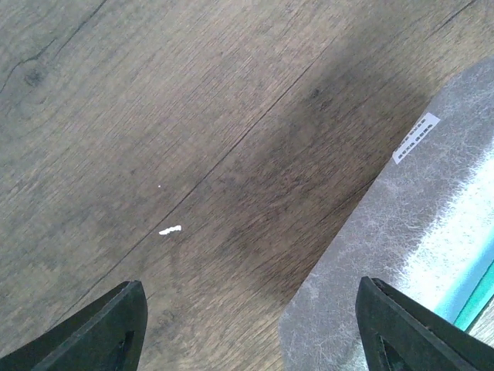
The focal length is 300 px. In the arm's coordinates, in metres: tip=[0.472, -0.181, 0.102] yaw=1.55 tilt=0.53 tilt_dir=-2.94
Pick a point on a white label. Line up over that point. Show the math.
White label: pixel (428, 123)
Spot straight below the gripper: (271, 256)
Offset right in the picture ≈ 0.076 m
Offset up in the picture ≈ 0.067 m
Picture right, in the arm's axes = (cos(yaw), sin(yaw)) = (cos(1.55), sin(1.55)) = (0.021, 1.000)
Picture up, in the arm's axes = (-sin(yaw), cos(yaw)) = (-1.000, 0.021)
Move = offset right · picture right + offset up · picture up = 0.076 · (0.021, 1.000) + 0.067 · (-1.000, 0.021) = (-0.065, 0.077) m
Goal = tip + move = (0.472, -0.181) + (-0.065, 0.077) = (0.407, -0.104) m
Length of the move = √((-0.065)² + 0.077²) = 0.101 m
Already lined up (within 0.02 m)? 0.101 ≥ 0.02, so no
